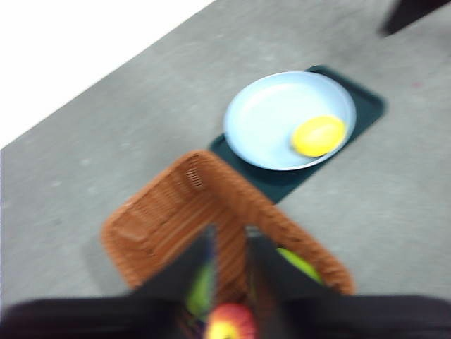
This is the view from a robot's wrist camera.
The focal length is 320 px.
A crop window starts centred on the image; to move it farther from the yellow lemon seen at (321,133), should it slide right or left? Left.
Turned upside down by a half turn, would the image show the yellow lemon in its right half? No.
